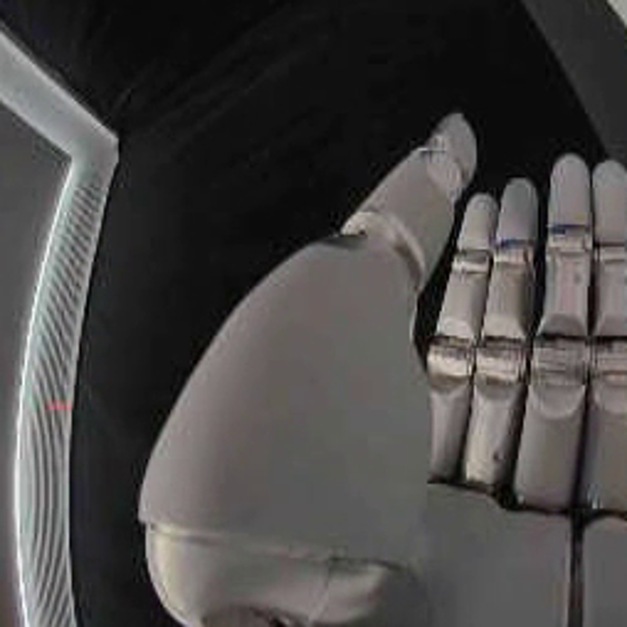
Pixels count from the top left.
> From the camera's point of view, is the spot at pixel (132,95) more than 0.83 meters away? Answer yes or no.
Yes
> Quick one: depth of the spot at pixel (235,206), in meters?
Approximately 0.960 meters.
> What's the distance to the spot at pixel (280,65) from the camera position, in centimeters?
98.5 centimeters, roughly.
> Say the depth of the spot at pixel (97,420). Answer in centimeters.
I'd say 124.4 centimeters.
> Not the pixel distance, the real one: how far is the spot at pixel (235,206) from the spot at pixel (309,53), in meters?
Straight line: 0.436 meters.
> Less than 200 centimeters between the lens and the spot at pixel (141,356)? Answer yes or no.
Yes
